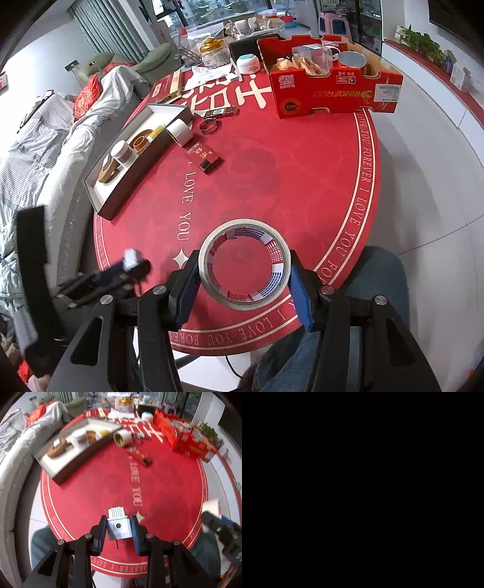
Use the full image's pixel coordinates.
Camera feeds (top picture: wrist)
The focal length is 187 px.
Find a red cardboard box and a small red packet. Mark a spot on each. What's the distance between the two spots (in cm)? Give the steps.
Red cardboard box: pixel (333, 87), depth ≈ 22.5 cm
Small red packet: pixel (206, 158), depth ≈ 27.9 cm
Difference across the image ≈ 22.9 cm
Depth difference = 27.9 - 22.5 = 5.4 cm
Straight-line distance = sqrt(difference across the image^2 + depth difference^2) = sqrt(22.9^2 + 5.4^2) = 23.5 cm
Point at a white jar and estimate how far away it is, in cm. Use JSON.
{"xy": [122, 154], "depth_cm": 28.4}
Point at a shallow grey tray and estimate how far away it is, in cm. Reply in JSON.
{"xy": [109, 208], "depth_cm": 29.1}
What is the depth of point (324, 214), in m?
0.20
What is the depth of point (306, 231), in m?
0.20
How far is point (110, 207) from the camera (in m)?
0.29
